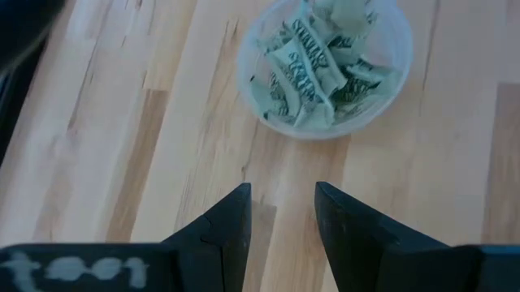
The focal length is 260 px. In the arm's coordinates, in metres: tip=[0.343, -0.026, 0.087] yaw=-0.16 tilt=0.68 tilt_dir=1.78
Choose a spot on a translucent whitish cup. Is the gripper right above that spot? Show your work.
Translucent whitish cup: at (388, 52)
Spot straight below the gripper: (312, 207)
Error right in the picture ≈ 0.057 m
Error up in the picture ≈ 0.086 m
Picture right, in the arm's axes = (cos(yaw), sin(yaw)) = (cos(-0.16), sin(-0.16)) = (0.987, -0.159)
Picture up, in the arm's axes = (-sin(yaw), cos(yaw)) = (0.159, 0.987)
Move = error right × picture right + error up × picture up = 0.057 × (0.987, -0.159) + 0.086 × (0.159, 0.987) = (0.070, 0.076) m
New position = tip + move = (0.343, -0.026) + (0.070, 0.076) = (0.413, 0.050) m
Length of the move = √(0.070² + 0.076²) = 0.103 m
Lined up (within 0.02 m)? 0.103 ≥ 0.02, so no
